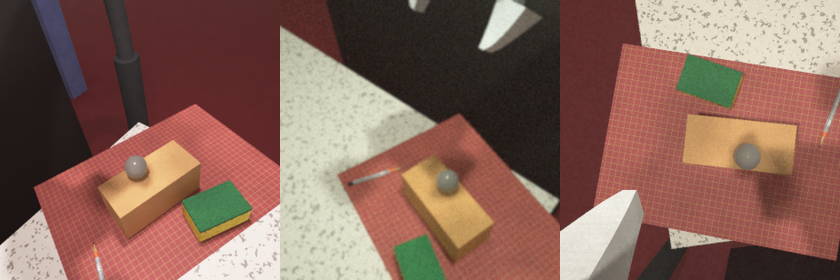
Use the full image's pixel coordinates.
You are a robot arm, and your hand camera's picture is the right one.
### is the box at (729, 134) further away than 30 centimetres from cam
Yes

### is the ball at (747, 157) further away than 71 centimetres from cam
No

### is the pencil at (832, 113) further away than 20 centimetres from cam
Yes

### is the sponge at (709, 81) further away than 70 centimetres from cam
No

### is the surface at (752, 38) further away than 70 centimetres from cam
No

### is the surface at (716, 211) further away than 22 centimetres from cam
Yes

